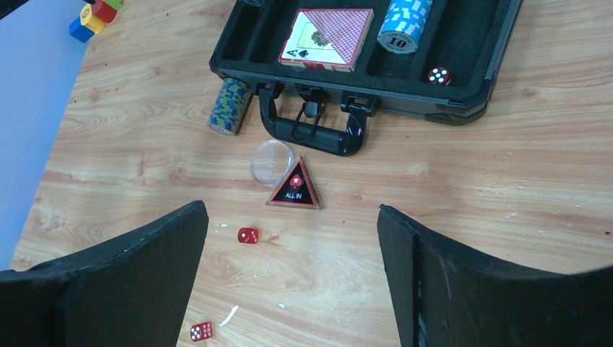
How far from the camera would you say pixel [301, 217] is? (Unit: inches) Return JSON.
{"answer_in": 13.6}
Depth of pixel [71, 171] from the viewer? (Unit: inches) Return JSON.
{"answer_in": 23.4}
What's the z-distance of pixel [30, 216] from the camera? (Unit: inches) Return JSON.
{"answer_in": 24.5}
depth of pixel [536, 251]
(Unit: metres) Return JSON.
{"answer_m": 0.245}
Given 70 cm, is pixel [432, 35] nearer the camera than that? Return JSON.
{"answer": true}
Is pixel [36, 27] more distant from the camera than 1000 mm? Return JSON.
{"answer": false}
